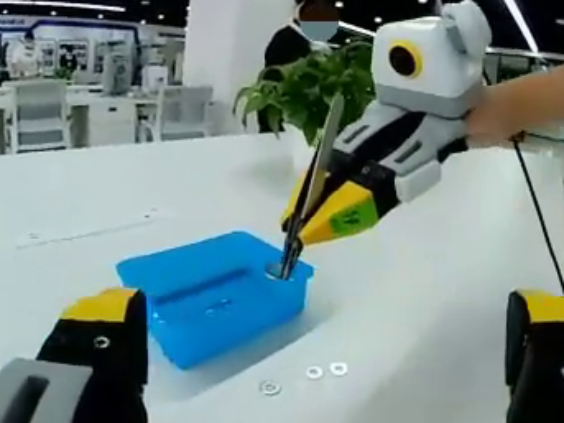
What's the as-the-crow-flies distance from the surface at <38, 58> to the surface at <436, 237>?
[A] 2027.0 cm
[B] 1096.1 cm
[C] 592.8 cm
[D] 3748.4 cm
C
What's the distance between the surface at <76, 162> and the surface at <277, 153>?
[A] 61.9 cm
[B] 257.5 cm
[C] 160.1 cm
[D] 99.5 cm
A
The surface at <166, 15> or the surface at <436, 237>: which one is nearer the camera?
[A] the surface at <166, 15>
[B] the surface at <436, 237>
B
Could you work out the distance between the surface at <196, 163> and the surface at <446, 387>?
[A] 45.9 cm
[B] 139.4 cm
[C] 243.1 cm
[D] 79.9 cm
D
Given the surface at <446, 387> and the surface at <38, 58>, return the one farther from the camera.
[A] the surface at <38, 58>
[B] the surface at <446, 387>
A
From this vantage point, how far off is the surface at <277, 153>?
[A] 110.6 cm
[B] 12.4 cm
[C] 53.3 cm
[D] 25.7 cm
A
